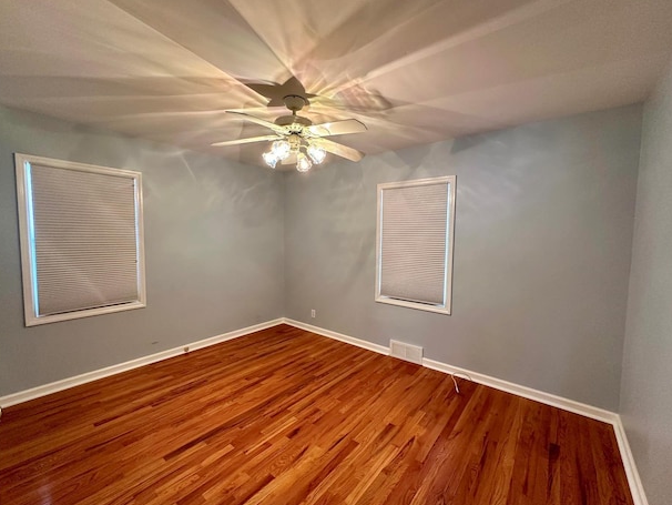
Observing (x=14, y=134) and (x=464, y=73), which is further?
(x=14, y=134)

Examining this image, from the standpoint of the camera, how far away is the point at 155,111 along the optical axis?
2203 millimetres

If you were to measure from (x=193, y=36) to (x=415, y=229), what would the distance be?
8.23 ft

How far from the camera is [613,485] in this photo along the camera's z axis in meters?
1.63

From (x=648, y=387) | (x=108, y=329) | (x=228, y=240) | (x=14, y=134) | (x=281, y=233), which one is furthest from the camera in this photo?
(x=281, y=233)

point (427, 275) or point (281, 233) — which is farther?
point (281, 233)

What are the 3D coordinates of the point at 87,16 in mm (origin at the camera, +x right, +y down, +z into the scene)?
(-1137, -1076, 1236)

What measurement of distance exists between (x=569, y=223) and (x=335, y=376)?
2.49 m

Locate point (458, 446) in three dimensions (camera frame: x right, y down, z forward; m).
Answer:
(0.84, 1.34, 1.90)

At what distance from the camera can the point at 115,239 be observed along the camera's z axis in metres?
2.72

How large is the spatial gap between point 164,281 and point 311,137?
7.87ft

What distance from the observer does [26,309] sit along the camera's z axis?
225cm

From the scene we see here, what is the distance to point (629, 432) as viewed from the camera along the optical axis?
1.85 meters

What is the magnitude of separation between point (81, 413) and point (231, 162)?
2.95 meters

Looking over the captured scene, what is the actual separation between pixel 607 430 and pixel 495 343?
2.90 ft

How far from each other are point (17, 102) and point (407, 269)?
3714mm

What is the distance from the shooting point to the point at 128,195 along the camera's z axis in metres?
2.78

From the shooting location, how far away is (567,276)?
91.2 inches

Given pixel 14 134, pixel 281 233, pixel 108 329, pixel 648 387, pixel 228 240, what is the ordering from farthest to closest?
pixel 281 233 → pixel 228 240 → pixel 108 329 → pixel 14 134 → pixel 648 387

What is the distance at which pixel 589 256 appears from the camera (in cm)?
223

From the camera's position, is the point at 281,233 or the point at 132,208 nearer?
the point at 132,208

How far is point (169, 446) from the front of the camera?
1.82m

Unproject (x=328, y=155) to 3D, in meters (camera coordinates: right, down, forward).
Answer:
(-0.10, -1.21, 3.47)
